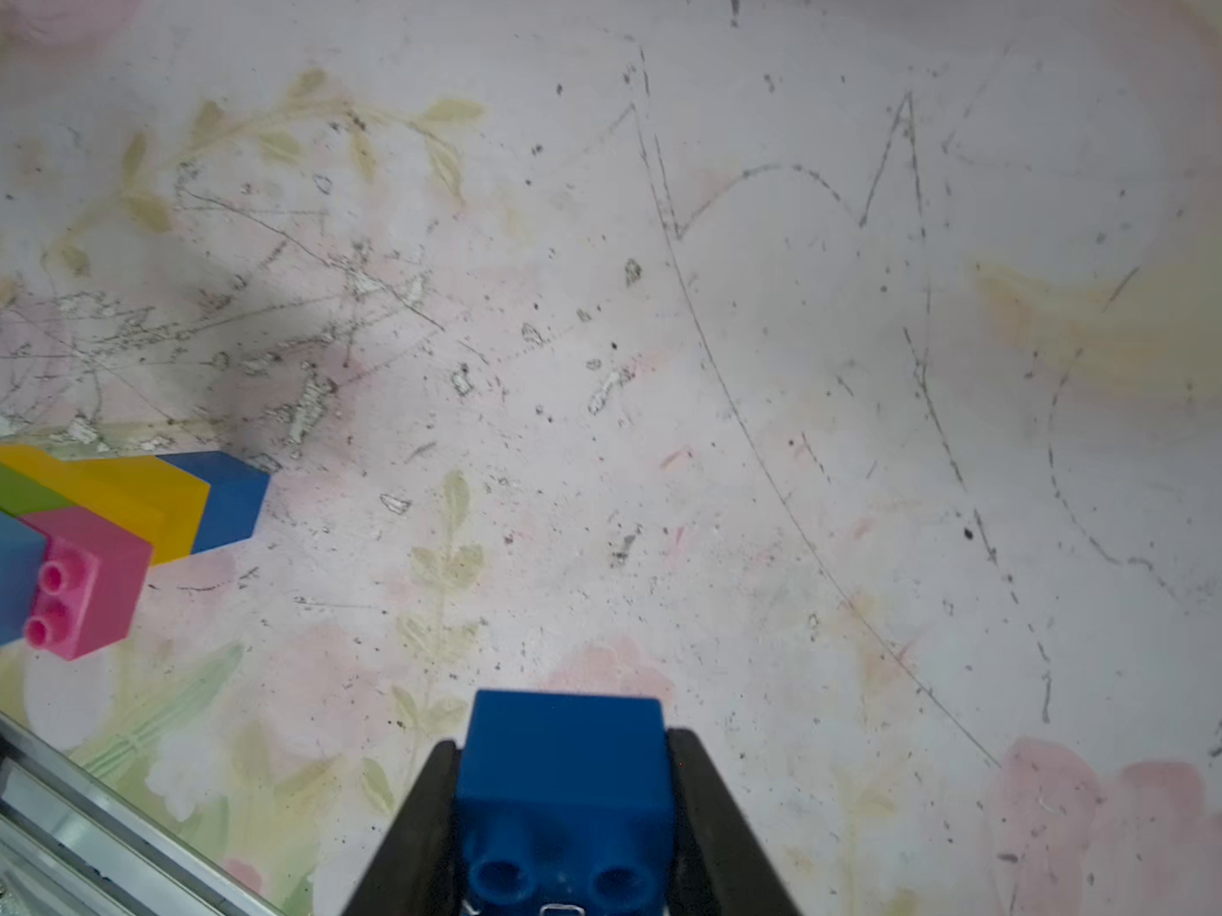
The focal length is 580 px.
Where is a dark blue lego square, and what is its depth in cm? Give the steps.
Location: (237, 481)
Edge pixels: (209, 452), (238, 539)
Apparent span = sqrt((238 - 209)**2 + (539 - 452)**2) = 92 px
True span ~ 4.1 cm
Distance = focal length * true span / apparent span = 580 * 4.1 / 92 = 25.8 cm
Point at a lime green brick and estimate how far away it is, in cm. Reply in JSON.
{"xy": [19, 496], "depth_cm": 18.3}
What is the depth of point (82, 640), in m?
0.171
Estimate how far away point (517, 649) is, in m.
0.265
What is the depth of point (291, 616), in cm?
28.6
